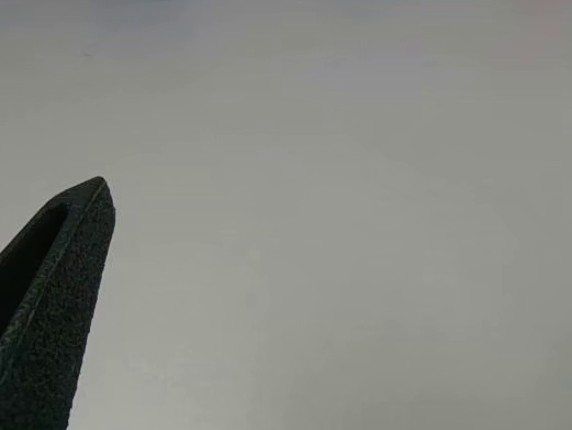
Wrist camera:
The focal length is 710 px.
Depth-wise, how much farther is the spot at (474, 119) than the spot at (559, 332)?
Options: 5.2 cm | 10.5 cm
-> 10.5 cm
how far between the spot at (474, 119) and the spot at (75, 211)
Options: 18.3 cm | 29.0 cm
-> 29.0 cm
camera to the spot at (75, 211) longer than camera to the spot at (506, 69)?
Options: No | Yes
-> No
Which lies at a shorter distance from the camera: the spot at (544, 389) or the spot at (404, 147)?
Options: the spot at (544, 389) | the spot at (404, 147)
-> the spot at (544, 389)
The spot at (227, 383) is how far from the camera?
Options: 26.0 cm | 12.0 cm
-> 26.0 cm
